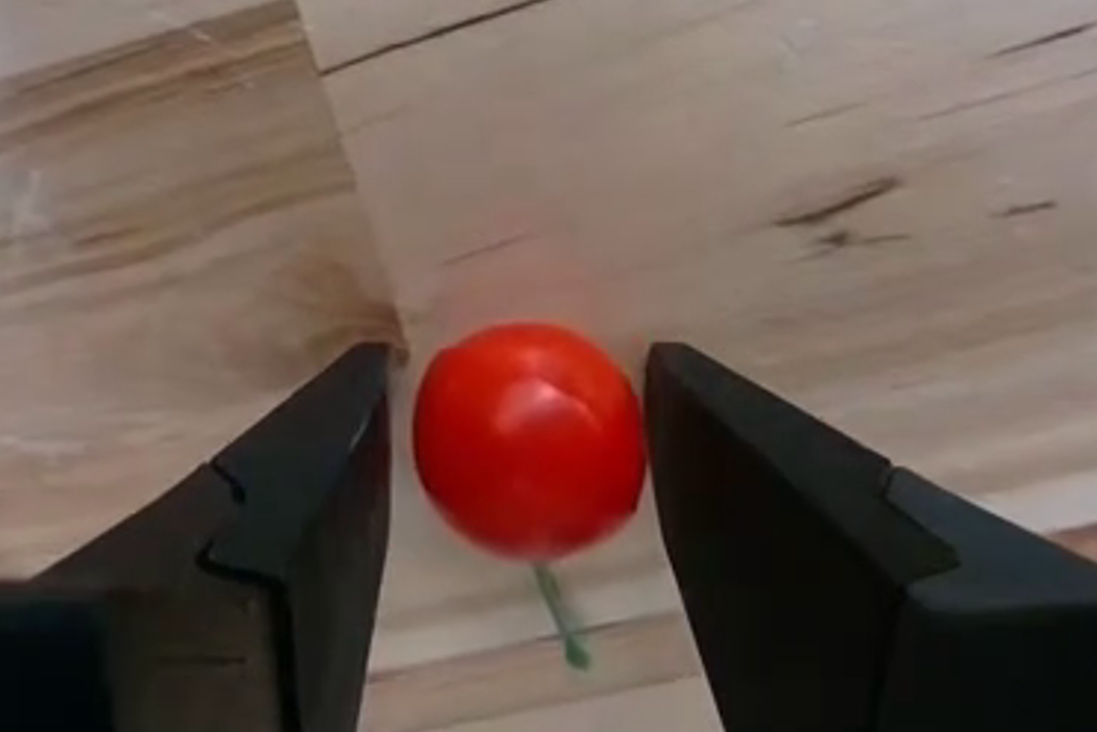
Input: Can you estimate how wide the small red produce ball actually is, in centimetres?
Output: 2.5 cm.
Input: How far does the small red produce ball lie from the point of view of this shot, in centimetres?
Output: 10.0 cm.
